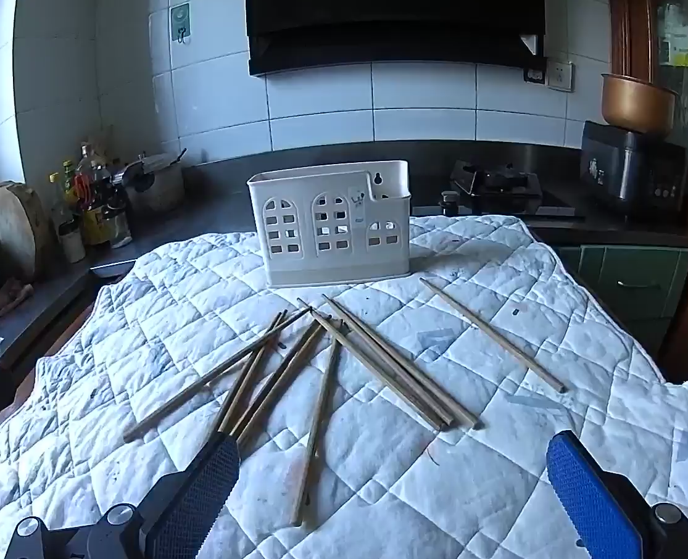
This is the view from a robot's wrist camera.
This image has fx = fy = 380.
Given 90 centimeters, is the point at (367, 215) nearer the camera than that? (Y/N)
Y
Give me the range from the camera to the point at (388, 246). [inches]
18.7 inches
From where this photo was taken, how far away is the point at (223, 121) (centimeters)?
114.9 centimeters
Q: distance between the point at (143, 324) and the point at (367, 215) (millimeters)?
326 millimeters
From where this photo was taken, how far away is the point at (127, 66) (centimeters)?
104.1 centimeters
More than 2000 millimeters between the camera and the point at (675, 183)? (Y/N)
N
